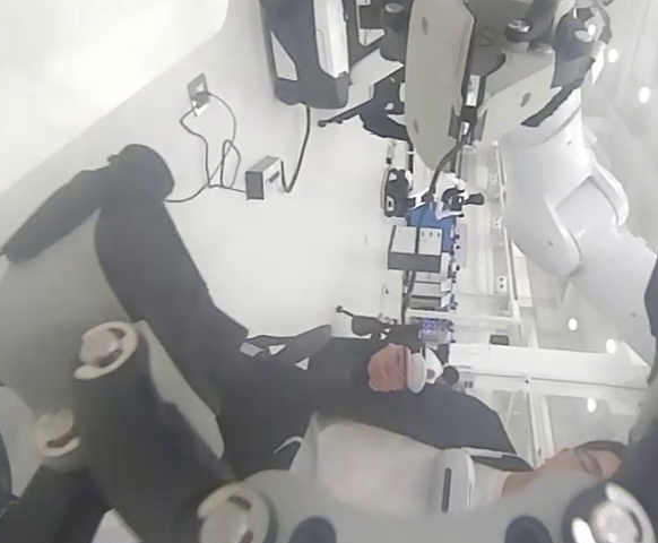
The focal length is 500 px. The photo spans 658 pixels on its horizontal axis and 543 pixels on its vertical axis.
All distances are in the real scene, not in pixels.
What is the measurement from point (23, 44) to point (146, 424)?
306mm

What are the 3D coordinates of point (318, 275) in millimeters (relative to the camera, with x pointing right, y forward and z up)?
(-26, 3519, 8)

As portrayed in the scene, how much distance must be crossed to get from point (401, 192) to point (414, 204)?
20.6 centimetres

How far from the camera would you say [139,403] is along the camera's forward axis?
0.270ft

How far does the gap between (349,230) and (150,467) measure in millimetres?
4109

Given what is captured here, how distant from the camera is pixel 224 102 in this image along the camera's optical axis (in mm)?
1983

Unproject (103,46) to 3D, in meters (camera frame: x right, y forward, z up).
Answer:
(-0.149, 0.363, 0.157)

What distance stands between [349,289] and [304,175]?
5.420ft

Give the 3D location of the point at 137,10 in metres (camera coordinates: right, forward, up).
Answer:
(-0.139, 0.387, 0.198)

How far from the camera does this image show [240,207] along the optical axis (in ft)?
7.408

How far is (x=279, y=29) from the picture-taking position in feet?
7.133

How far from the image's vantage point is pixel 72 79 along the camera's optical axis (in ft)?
1.130

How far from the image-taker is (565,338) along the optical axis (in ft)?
18.139

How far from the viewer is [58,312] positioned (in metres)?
0.095

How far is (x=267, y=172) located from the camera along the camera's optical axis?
2363 millimetres

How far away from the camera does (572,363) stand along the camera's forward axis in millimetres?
5164
